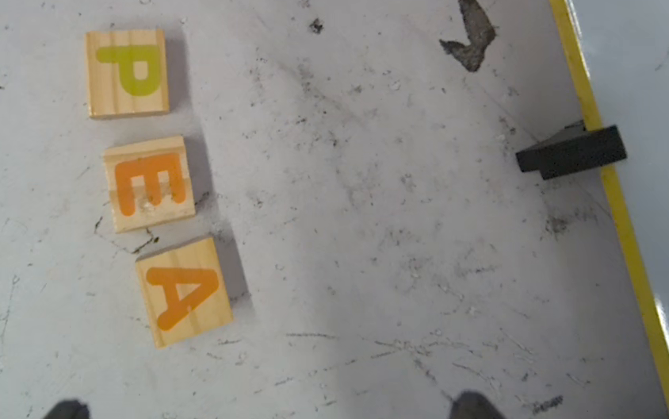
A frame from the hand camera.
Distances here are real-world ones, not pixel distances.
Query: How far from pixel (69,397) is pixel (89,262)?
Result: Around 0.046 m, point to point.
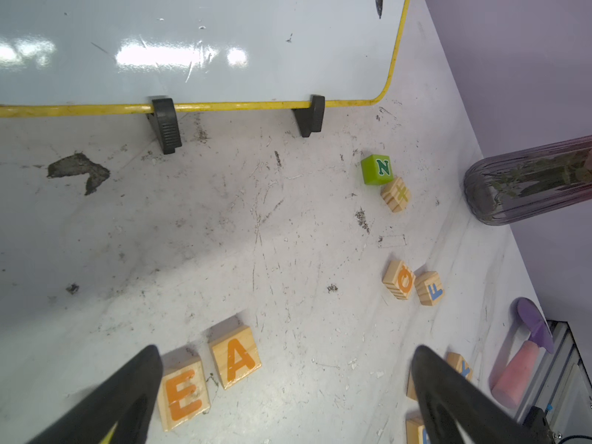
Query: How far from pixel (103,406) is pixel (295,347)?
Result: Around 0.172 m, point to point.
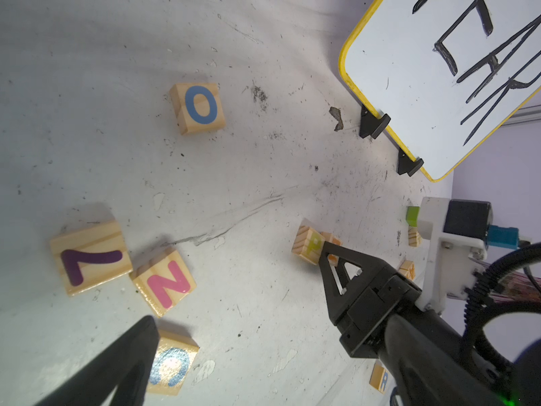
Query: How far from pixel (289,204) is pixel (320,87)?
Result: Around 0.135 m, point to point.
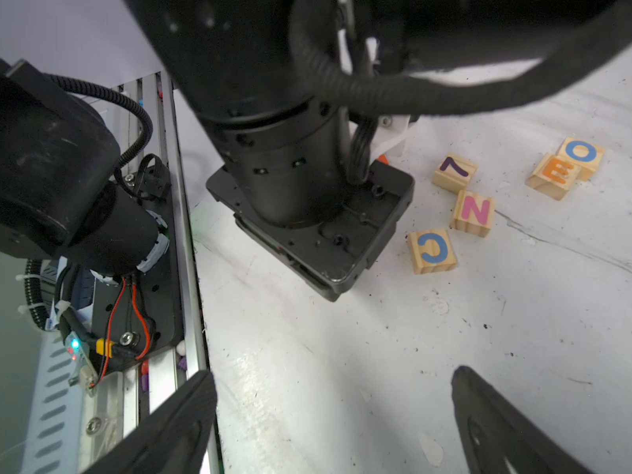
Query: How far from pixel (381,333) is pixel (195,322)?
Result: Around 0.153 m, point to point.
